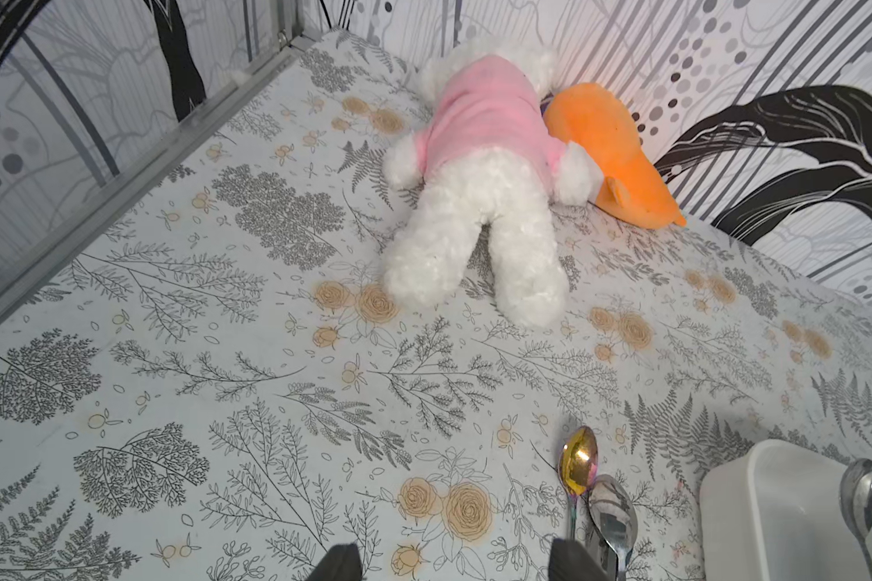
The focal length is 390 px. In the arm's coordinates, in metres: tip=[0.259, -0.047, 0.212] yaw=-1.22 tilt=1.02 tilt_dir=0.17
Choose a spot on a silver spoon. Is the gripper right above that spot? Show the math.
Silver spoon: pixel (611, 506)
Where the gripper would land: (364, 570)
Error right in the image ~ 0.191 m
Error up in the image ~ 0.042 m
Image right, in the arm's axes = (cos(yaw), sin(yaw)) = (cos(-1.22), sin(-1.22)) = (0.344, -0.939)
Image up, in the arm's axes = (-sin(yaw), cos(yaw)) = (0.939, 0.344)
Move = error right * image right + error up * image up = 0.191 * (0.344, -0.939) + 0.042 * (0.939, 0.344) = (0.105, -0.165) m
New position = tip + move = (0.259, -0.047) + (0.105, -0.165) = (0.364, -0.212) m
Length of the move = sqrt(0.105**2 + (-0.165)**2) = 0.196 m
Lined up (within 0.02 m)? 0.196 >= 0.02, so no
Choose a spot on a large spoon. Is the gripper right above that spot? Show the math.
Large spoon: pixel (859, 487)
Where the gripper would land: (364, 570)
Error right in the image ~ 0.336 m
Error up in the image ~ 0.048 m
Image right, in the arm's axes = (cos(yaw), sin(yaw)) = (cos(-1.22), sin(-1.22)) = (0.344, -0.939)
Image up, in the arm's axes = (-sin(yaw), cos(yaw)) = (0.939, 0.344)
Move = error right * image right + error up * image up = 0.336 * (0.344, -0.939) + 0.048 * (0.939, 0.344) = (0.161, -0.299) m
New position = tip + move = (0.259, -0.047) + (0.161, -0.299) = (0.420, -0.346) m
Length of the move = sqrt(0.161**2 + (-0.299)**2) = 0.340 m
Lined up (within 0.02 m)? 0.340 >= 0.02, so no
